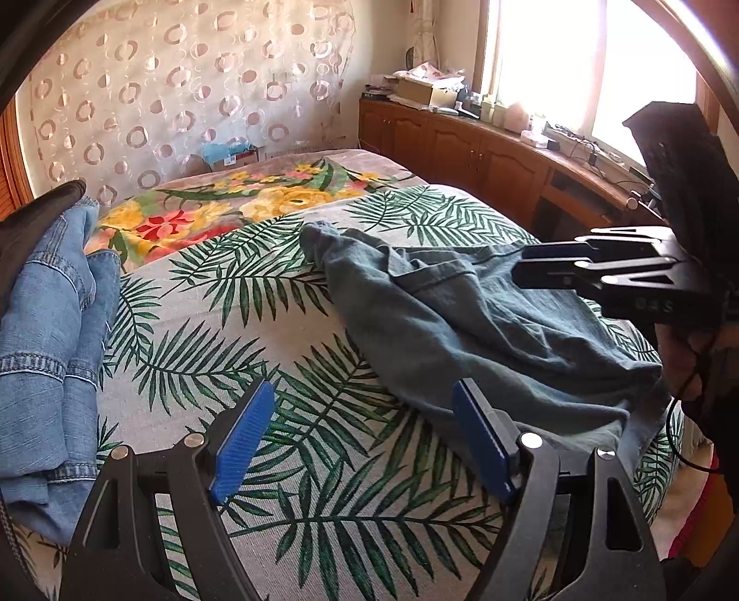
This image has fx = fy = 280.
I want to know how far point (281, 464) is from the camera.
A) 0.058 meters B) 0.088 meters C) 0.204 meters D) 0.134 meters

D) 0.134 meters

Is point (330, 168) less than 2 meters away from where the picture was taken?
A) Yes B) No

A) Yes

